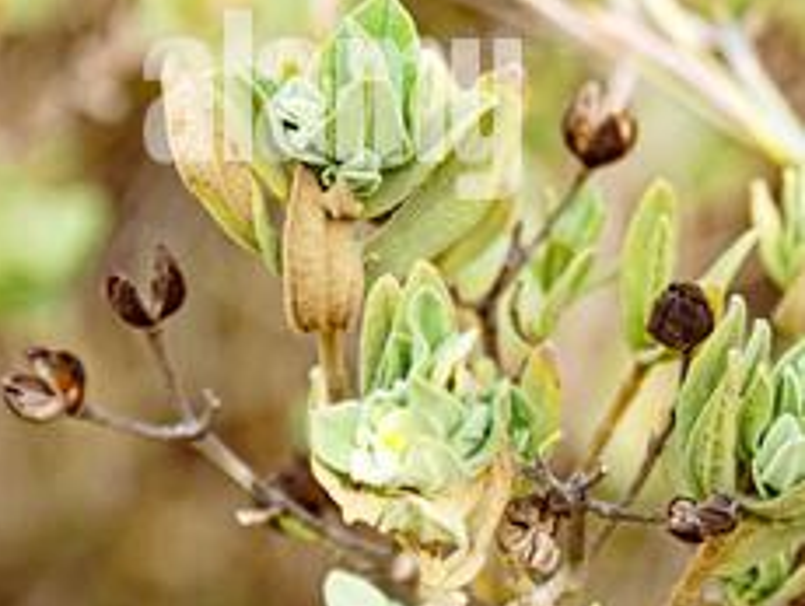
camera-to-thin woody stem at <239, 478> distance:
0.373 m
